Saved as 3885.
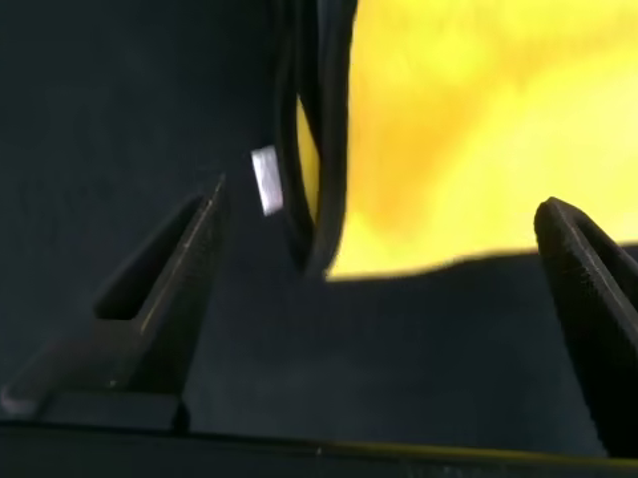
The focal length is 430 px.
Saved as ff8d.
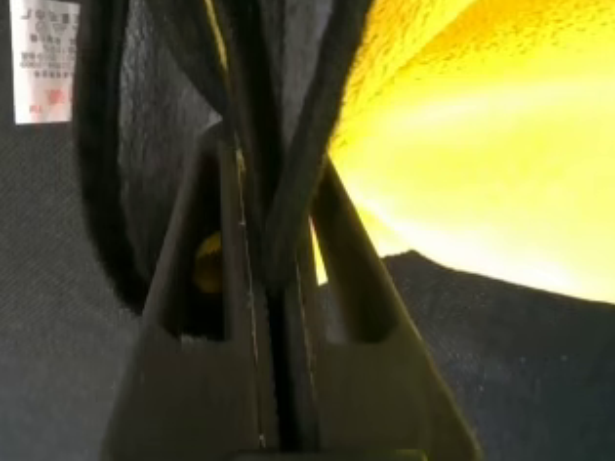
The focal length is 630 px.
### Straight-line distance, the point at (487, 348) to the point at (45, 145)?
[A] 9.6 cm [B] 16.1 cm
B

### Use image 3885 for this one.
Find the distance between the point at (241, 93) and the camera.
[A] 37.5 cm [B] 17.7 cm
B

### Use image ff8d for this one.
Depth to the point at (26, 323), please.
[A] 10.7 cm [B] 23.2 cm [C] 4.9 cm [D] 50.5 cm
B

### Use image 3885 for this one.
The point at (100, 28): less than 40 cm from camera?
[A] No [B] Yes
B

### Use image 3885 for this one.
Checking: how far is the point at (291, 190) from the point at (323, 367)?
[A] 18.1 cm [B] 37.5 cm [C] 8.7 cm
C

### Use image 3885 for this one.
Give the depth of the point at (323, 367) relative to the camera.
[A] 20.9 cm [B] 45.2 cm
A

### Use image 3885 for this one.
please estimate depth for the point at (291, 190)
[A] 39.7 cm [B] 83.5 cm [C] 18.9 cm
C

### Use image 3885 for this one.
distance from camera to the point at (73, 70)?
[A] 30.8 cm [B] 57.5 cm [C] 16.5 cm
C

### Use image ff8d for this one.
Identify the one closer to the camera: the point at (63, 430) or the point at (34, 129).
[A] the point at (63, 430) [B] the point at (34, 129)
B

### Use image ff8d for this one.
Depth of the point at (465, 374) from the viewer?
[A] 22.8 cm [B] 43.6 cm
A

